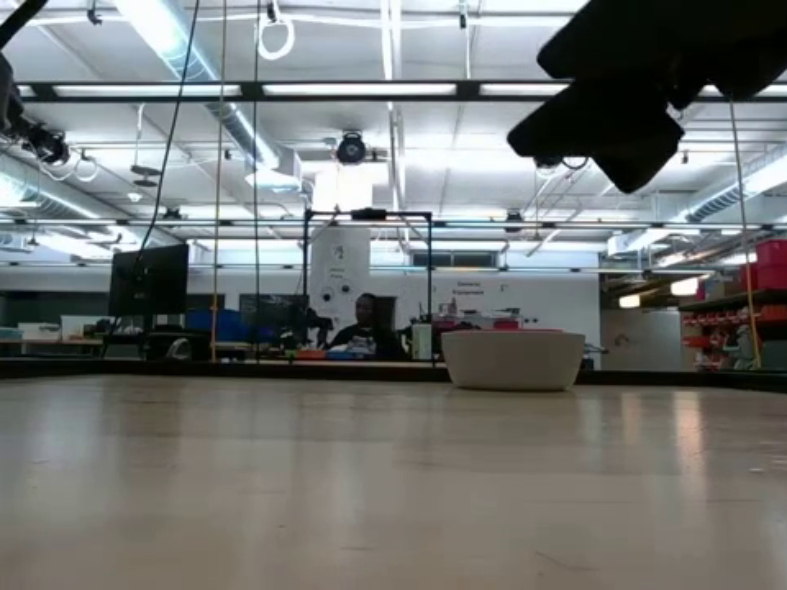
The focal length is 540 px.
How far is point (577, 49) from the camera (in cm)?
16.6
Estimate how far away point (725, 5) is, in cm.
15.9
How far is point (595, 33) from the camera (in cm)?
16.6
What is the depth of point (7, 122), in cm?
25.7
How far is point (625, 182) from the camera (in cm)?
27.2
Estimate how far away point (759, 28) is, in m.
0.166
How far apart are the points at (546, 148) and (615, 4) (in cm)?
5.5
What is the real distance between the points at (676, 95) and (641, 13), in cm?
8.4
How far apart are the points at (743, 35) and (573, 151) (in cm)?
6.5
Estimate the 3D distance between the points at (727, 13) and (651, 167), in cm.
10.2
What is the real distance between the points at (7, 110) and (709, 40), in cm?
29.0
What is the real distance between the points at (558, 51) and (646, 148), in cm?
8.3
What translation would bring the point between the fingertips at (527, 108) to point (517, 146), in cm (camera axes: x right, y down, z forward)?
0.1, 0.8, 1.8
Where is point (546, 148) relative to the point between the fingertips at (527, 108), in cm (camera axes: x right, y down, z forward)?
1.2, 0.9, 1.9
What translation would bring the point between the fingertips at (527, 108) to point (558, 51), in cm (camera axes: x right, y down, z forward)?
0.4, -1.0, -2.3
